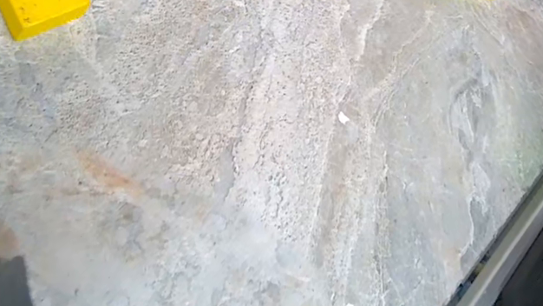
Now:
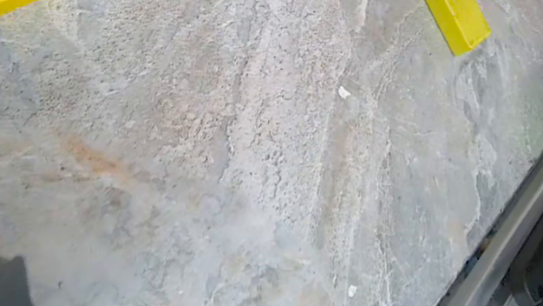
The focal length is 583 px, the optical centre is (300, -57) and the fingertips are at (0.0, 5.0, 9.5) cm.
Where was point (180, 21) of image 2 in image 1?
[191, 47]
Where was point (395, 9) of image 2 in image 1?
[393, 39]
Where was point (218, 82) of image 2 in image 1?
[225, 105]
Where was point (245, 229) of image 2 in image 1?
[249, 246]
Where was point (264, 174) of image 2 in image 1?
[267, 194]
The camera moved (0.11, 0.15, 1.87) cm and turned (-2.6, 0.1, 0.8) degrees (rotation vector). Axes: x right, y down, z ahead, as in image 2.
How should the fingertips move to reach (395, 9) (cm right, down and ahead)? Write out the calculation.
In image 1: (393, 39)
Lens distortion: small
Without the rotation = (393, 39) rotated by (2.6, -0.1, -0.8) degrees = (393, 11)
Parallax in x = 393 − 395 = -2 px, too small to triangulate
Estimated depth ≈ 33.8 cm
Right of the camera ≈ 5.6 cm
Down from the camera ≈ 3.6 cm
Offset = (right, down, depth) − fingertips = (5.6, 3.6, 33.8) − (0.0, 5.0, 9.5) = (5.6, -1.4, 24.3) cm
Between the fingers? no
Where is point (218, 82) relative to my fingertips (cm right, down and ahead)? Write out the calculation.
In image 1: (225, 105)
Lens distortion: small
Without the rotation = (225, 105) rotated by (2.6, -0.1, -0.8) degrees = (227, 78)
Parallax in x = 227 − 218 = 9 px, too small to triangulate
Estimated depth ≈ 25.5 cm
Right of the camera ≈ -3.5 cm
Down from the camera ≈ 5.7 cm
Offset = (right, down, depth) − fingertips = (-3.5, 5.7, 25.5) − (0.0, 5.0, 9.5) = (-3.5, 0.7, 16.0) cm
Between the fingers? no
